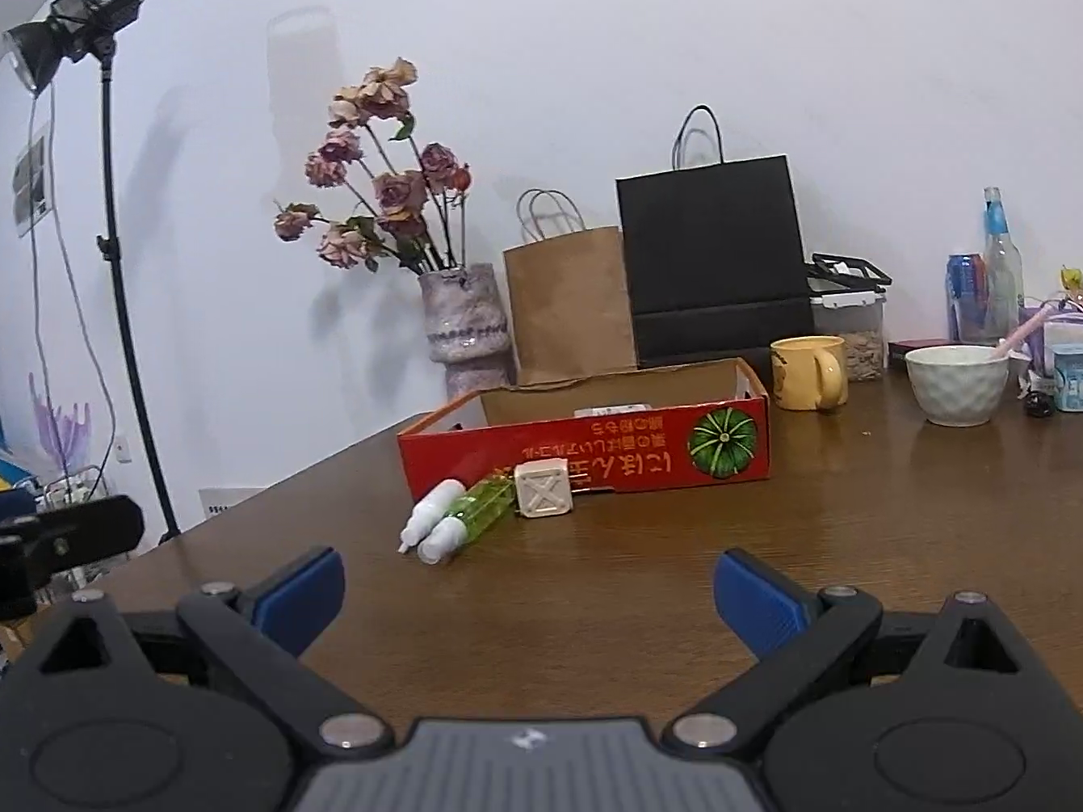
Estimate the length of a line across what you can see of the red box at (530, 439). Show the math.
Actual size ≈ 31.8 cm
Opposite edges: (401, 453), (768, 416)
Size in pixels = √((768 - 401)² + (453 - 416)²) = 369 px
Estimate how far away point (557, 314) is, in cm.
91.4
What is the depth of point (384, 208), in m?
0.808
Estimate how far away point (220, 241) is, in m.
1.197
